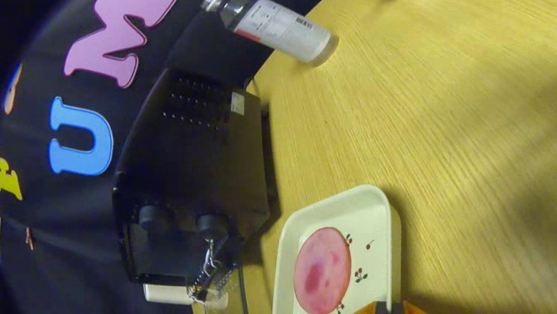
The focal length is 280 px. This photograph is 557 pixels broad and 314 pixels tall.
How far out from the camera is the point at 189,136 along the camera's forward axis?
322mm

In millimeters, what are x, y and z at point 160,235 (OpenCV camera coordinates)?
(-157, 99, 313)

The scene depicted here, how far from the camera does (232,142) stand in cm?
35.8

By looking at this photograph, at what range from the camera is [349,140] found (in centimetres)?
25.6

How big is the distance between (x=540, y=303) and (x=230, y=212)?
0.293 m

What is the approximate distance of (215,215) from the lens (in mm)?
293

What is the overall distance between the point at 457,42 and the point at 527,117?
0.339ft

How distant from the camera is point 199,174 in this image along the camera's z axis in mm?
294

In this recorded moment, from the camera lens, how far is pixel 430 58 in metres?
0.197

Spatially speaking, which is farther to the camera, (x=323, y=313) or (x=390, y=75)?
(x=390, y=75)

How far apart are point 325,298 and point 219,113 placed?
29.6 centimetres

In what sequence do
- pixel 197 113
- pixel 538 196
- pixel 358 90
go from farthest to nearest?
pixel 197 113 → pixel 358 90 → pixel 538 196

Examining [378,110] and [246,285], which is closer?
[378,110]

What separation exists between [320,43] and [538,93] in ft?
0.931

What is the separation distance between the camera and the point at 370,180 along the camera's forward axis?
21.6cm

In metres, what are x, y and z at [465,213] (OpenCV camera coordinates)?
(0.110, 0.037, 0.134)

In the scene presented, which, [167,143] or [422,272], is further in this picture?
[167,143]

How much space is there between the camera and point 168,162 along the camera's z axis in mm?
282

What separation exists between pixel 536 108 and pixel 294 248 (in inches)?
9.62

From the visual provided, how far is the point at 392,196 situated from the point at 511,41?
16.7 centimetres

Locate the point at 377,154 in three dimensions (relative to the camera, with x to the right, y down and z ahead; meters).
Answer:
(0.081, -0.003, 0.218)

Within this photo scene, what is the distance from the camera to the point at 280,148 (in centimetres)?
38.6

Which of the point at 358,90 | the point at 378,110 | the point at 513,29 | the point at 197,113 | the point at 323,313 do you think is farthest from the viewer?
the point at 197,113
